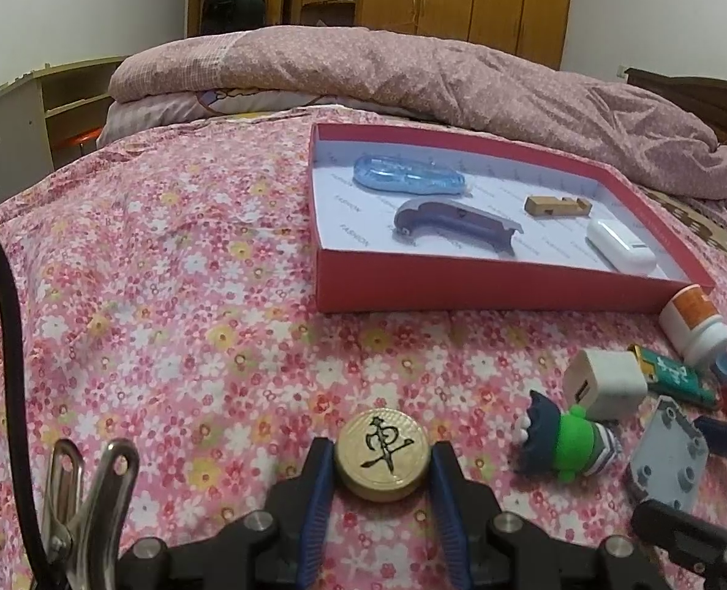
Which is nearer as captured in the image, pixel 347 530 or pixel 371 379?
pixel 347 530

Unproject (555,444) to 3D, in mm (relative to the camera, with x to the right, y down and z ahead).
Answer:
(68, 51, 112)

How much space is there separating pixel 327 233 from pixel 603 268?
0.607ft

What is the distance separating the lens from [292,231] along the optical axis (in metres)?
0.21

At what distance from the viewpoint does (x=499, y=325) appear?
169mm

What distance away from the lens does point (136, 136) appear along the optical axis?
39.6 centimetres

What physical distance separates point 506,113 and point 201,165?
0.60 metres

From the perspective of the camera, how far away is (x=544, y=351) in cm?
16.1

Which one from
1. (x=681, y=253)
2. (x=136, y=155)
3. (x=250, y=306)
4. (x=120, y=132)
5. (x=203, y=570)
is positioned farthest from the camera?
(x=120, y=132)

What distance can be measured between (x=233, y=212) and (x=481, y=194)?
17.7 cm

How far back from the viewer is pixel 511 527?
0.07 meters

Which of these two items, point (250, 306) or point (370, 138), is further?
point (370, 138)

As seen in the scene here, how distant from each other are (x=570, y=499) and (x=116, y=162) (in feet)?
1.59

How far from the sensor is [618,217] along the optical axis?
292 millimetres

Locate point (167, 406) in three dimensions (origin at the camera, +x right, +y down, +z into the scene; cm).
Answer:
(-7.6, 4.0, 12.5)

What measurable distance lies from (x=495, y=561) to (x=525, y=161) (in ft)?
1.06

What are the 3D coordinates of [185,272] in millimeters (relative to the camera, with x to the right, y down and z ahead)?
(-91, -14, 178)

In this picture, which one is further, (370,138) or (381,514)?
(370,138)

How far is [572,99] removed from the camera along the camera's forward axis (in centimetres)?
64.1

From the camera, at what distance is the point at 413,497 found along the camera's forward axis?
4.30 inches

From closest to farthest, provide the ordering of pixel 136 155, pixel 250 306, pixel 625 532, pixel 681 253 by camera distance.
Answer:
1. pixel 625 532
2. pixel 250 306
3. pixel 681 253
4. pixel 136 155

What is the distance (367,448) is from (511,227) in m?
0.15

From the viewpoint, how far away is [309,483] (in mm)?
89
